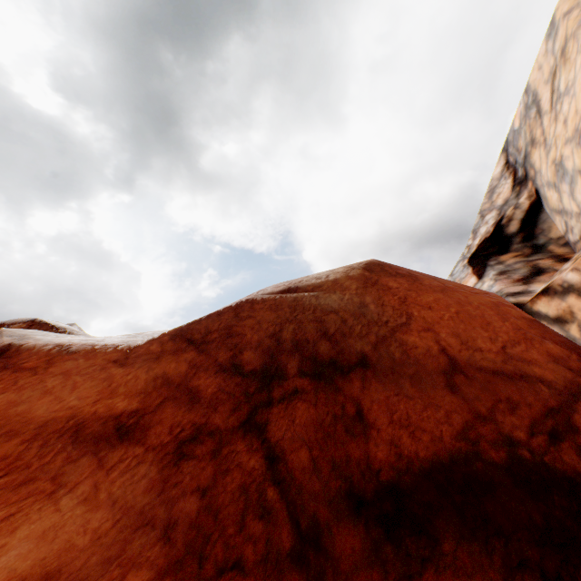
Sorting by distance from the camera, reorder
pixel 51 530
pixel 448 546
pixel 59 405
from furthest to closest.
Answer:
pixel 59 405 > pixel 51 530 > pixel 448 546

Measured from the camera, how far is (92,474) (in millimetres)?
2281

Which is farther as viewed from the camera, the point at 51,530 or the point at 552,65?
the point at 552,65

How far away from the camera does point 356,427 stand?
2.12m

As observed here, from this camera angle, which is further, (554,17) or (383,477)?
(554,17)

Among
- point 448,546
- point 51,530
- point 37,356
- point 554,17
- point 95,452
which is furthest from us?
point 554,17

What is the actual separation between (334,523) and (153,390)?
2.04m

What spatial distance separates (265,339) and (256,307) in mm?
457

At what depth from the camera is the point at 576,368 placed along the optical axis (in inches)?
84.0

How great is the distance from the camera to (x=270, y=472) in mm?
2035

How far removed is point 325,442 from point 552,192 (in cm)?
1233

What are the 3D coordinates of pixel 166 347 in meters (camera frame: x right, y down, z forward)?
(-1.39, 0.64, 3.26)

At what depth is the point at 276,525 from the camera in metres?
1.76

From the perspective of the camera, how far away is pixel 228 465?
2.22 m

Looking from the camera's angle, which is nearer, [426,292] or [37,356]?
[426,292]

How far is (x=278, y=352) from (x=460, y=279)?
1196cm

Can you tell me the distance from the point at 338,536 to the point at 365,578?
21cm

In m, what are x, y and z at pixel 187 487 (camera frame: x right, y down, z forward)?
(-0.79, 1.50, 2.22)

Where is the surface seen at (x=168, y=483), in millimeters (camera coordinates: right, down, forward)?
(-978, 1545, 2326)

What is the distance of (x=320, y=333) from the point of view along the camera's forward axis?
2.83 metres

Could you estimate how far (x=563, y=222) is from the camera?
9586 millimetres

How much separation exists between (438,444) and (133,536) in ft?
7.31

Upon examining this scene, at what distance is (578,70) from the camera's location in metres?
7.55
